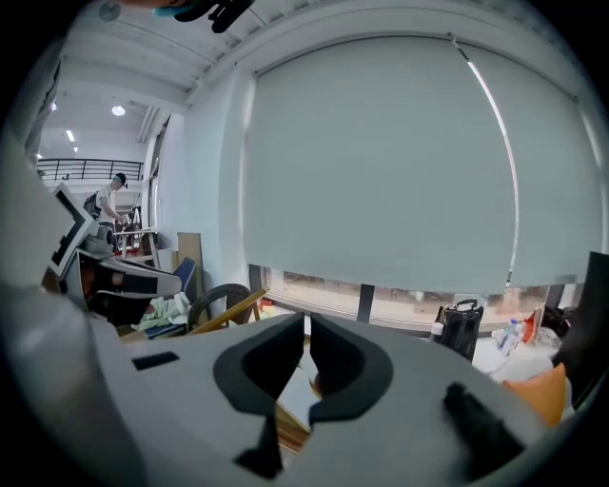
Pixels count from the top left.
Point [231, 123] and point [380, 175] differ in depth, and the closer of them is point [380, 175].
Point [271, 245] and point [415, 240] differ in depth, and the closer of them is point [415, 240].
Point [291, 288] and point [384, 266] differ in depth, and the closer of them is point [384, 266].
